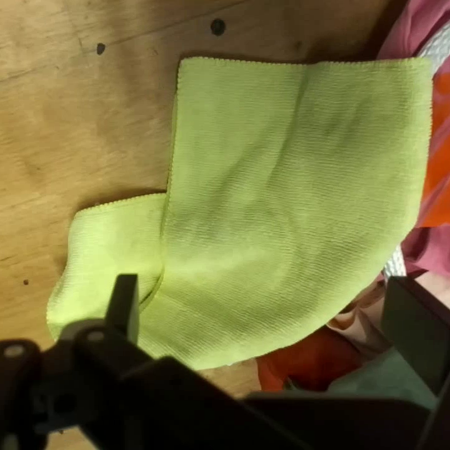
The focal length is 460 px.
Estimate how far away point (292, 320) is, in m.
0.277
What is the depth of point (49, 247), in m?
0.334
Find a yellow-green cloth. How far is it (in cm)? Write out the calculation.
Pixel: (287, 194)
Edge pixels: (77, 213), (417, 215)
Size in the image = √((417 - 77)² + (215 - 213)²) = 340 px
Physical size ≈ 20.0 cm
Distance = focal length × physical size / size in the image = 460 × 20.0 / 340 = 27.1 cm
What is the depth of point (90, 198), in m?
0.317
